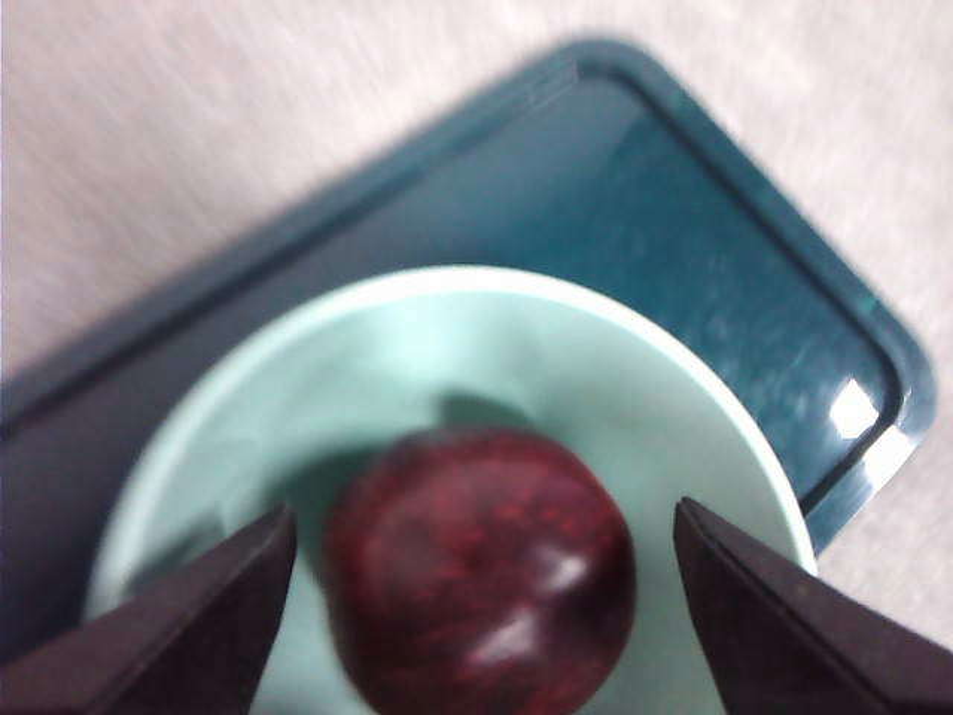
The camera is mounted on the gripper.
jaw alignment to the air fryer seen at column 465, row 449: No air fryer in view
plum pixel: column 481, row 574
